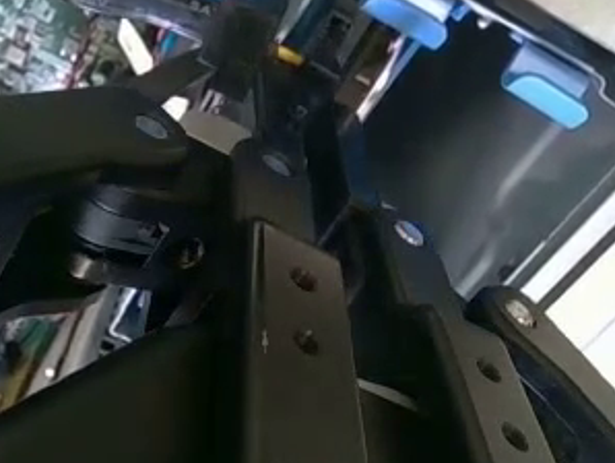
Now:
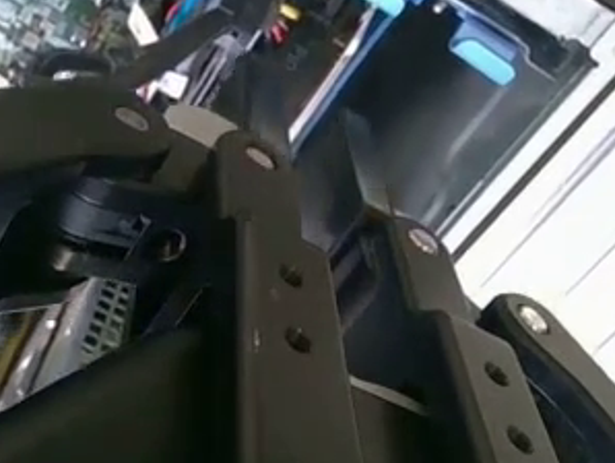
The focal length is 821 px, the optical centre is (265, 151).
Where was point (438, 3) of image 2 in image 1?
[484, 17]
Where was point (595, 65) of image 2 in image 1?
out of view
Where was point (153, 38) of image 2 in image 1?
[146, 58]
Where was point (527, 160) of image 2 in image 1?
[605, 220]
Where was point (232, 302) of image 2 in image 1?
on the gripper
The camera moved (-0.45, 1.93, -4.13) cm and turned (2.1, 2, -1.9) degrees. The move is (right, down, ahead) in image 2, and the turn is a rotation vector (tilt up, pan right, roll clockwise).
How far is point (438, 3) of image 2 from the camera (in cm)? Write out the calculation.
In image 1: (484, 17)
Lens distortion: small
Corrected for the turn = (484, 17) rotated by (-2.1, -2, 1.9) degrees = (456, 55)
Shift in y = 55 - 3 = 52 px
Pixels from centre = 55 - 151 = -96 px
Depth = (focal length · move down - pixels from centre · move ahead) / shift = (821 · 1.93 - (-96) · (-4.13)) / 52 = (1584.53 - 396.48) / 52 = 1188.05 / 52 = 22.8 cm
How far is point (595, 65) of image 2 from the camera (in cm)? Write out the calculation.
In image 1: out of view, so can't triangulate
Depth by eye ≈ 18.7 cm
